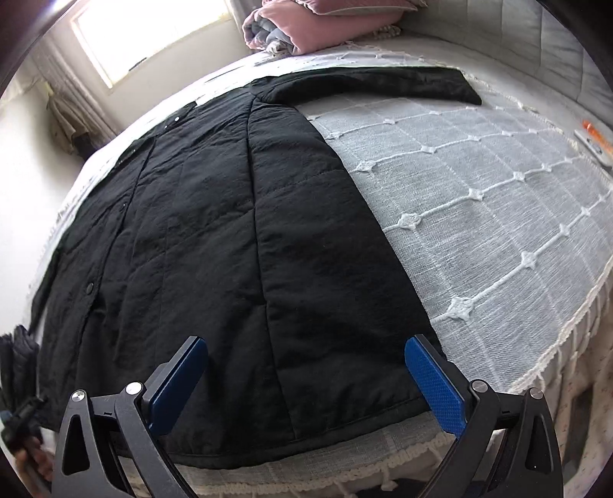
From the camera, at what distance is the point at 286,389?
0.10m

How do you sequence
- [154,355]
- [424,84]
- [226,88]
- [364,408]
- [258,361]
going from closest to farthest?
[364,408] → [258,361] → [154,355] → [424,84] → [226,88]

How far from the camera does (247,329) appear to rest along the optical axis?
0.417 feet

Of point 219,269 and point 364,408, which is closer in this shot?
point 364,408

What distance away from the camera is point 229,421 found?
3.98 inches

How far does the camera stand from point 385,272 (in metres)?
0.12

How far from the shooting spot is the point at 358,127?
0.22 m

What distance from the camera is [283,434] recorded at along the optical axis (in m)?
0.09

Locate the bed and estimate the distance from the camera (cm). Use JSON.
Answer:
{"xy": [479, 199], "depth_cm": 13.7}

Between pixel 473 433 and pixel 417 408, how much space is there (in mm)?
49

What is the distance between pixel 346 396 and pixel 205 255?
0.436ft

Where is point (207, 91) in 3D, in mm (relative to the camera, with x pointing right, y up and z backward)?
(-317, 563, -548)

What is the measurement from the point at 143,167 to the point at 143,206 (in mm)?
146

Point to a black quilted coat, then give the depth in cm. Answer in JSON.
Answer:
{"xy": [215, 238], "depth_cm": 16.8}

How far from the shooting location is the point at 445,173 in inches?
6.25

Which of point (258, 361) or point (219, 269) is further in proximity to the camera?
point (219, 269)

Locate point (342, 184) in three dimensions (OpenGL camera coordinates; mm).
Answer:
(24, 58, -155)

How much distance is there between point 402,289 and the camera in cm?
11.8

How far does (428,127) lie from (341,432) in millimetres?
273
